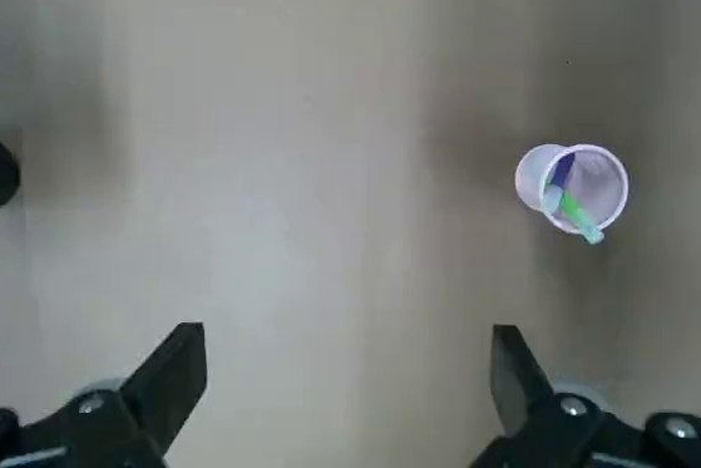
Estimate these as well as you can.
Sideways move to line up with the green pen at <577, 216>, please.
Right: 204 mm.
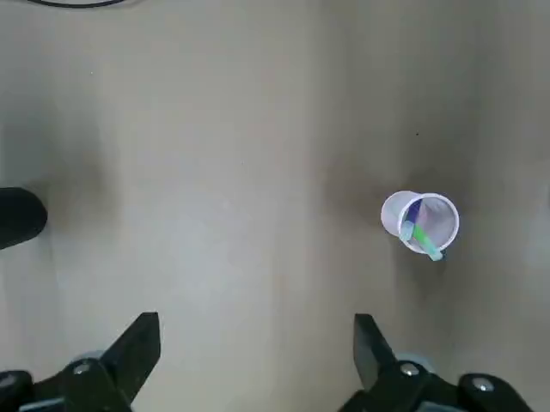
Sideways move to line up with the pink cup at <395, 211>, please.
Right: 185 mm.
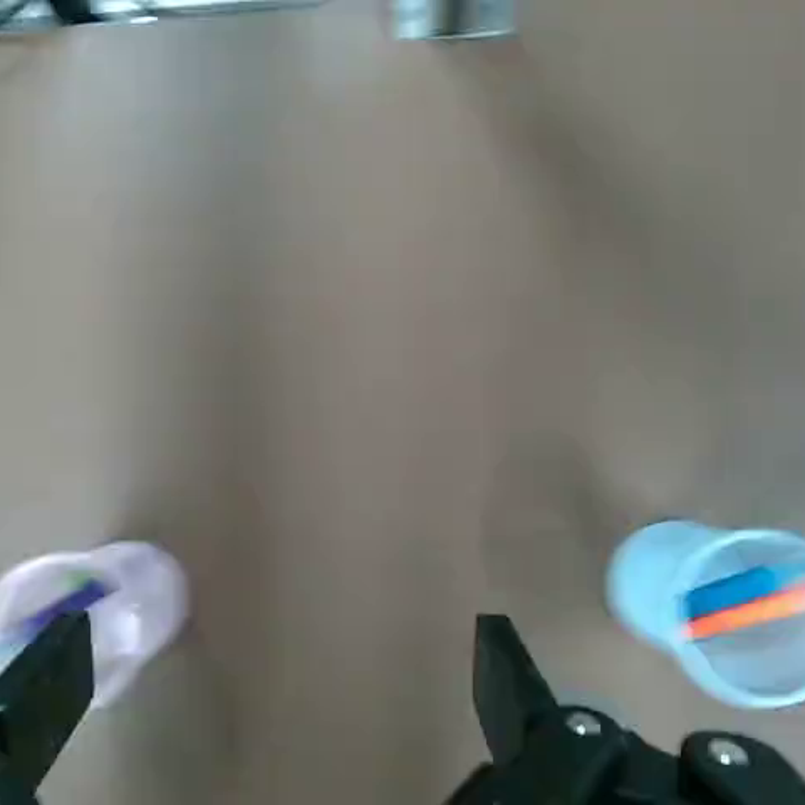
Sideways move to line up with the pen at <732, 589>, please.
Right: 254 mm.
